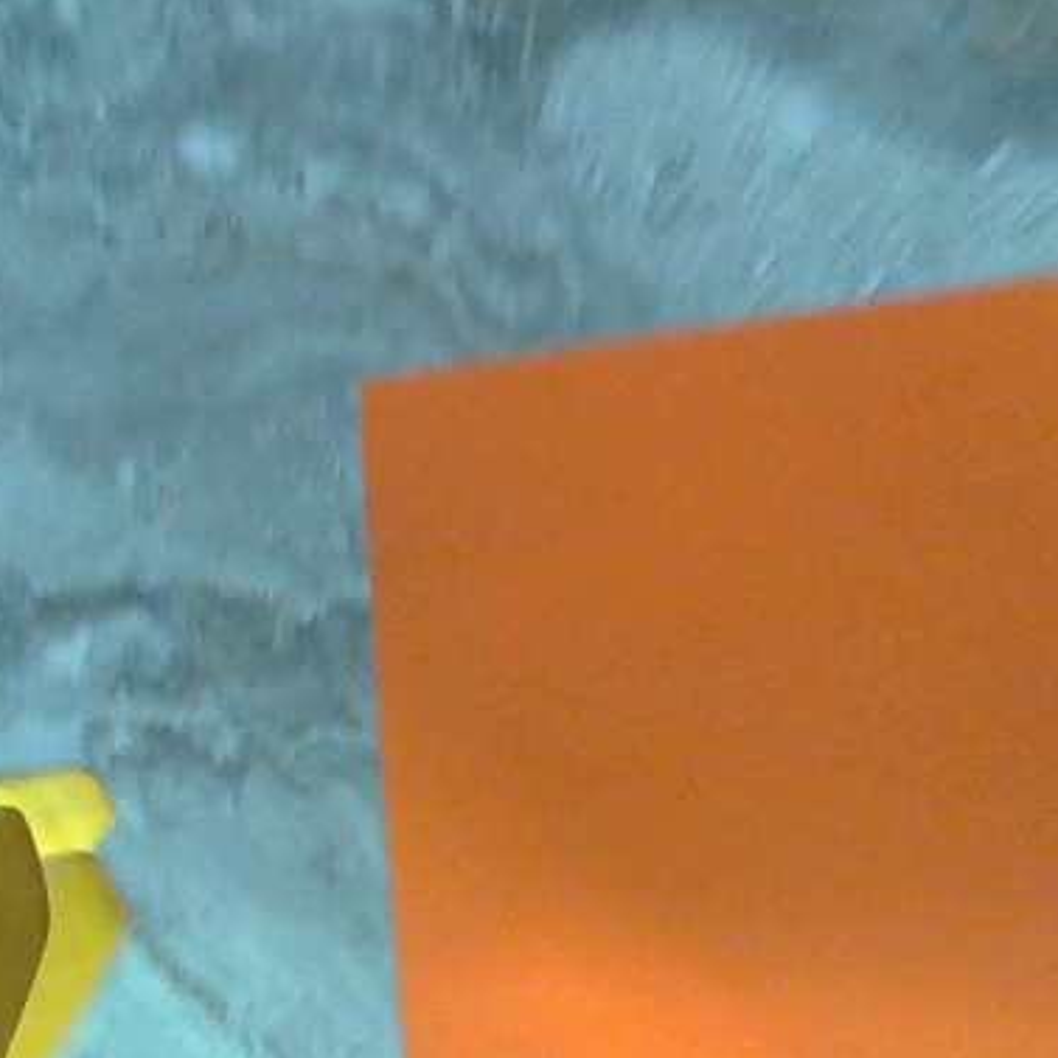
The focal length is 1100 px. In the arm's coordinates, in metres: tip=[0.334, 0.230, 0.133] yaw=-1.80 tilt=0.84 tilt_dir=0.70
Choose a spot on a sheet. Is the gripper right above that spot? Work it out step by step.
Sheet: pixel (789, 694)
Going straight down, the gripper lands at: (1049, 659)
Gap right in the image ≈ -0.048 m
Gap up in the image ≈ -0.012 m
Image right, in the arm's axes = (cos(yaw), sin(yaw)) = (cos(-1.80), sin(-1.80)) = (-0.227, -0.974)
Image up, in the arm's axes = (-sin(yaw), cos(yaw)) = (0.974, -0.227)
Move = gap right × image right + gap up × image up = -0.048 × (-0.227, -0.974) + (-0.012) × (0.974, -0.227) = (-0.001, 0.049) m
New position = tip + move = (0.334, 0.230) + (-0.001, 0.049) = (0.333, 0.279) m
Distance to move = √((-0.001)² + 0.049²) = 0.049 m
Lined up (within 0.02 m)? 0.049 ≥ 0.02, so no
